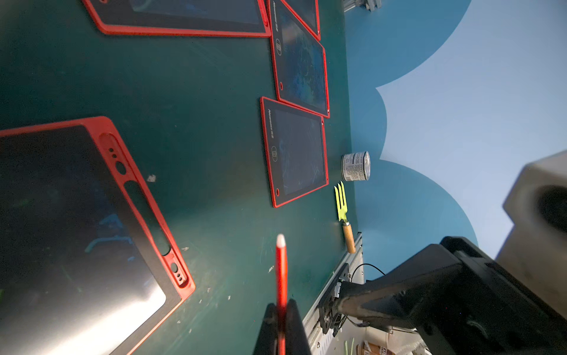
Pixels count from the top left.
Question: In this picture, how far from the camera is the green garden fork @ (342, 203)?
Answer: approx. 20.9 in

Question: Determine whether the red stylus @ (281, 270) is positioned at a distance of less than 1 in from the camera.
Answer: no

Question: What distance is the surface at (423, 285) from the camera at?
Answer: approx. 5.4 in

